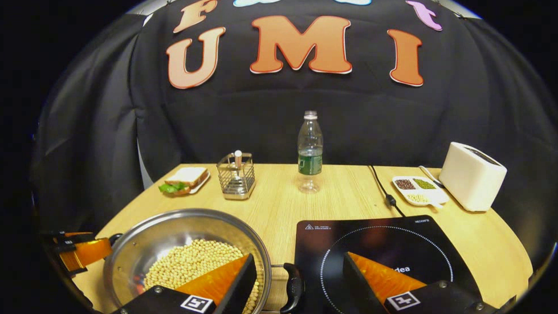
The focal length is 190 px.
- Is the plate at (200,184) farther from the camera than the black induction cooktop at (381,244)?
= Yes.
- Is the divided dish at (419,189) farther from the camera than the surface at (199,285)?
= Yes.
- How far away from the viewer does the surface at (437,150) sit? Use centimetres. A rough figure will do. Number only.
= 58
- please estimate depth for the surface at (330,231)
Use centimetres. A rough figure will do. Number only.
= 26
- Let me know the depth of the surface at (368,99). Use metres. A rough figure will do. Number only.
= 0.56
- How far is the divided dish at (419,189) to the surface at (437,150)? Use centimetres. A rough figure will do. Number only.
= 37
